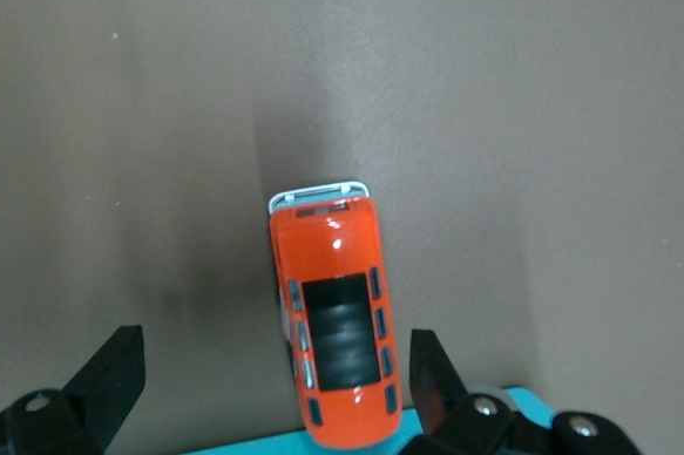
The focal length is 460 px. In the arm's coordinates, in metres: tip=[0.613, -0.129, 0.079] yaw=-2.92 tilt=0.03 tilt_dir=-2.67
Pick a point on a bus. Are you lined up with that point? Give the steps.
Bus: pixel (336, 332)
Where the gripper would land: (283, 305)
Error right in the image ≈ 0.021 m
Error up in the image ≈ -0.010 m
Image right, in the arm's axes = (cos(yaw), sin(yaw)) = (cos(-2.92), sin(-2.92)) = (-0.976, -0.220)
Image up, in the arm's axes = (-sin(yaw), cos(yaw)) = (0.220, -0.976)
Move = error right × image right + error up × image up = 0.021 × (-0.976, -0.220) + (-0.010) × (0.220, -0.976) = (-0.023, 0.005) m
Target = tip + move = (0.613, -0.129) + (-0.023, 0.005) = (0.590, -0.124) m
Distance to move = √((-0.023)² + 0.005²) = 0.024 m
Lined up (within 0.02 m)? 0.024 ≥ 0.02, so no
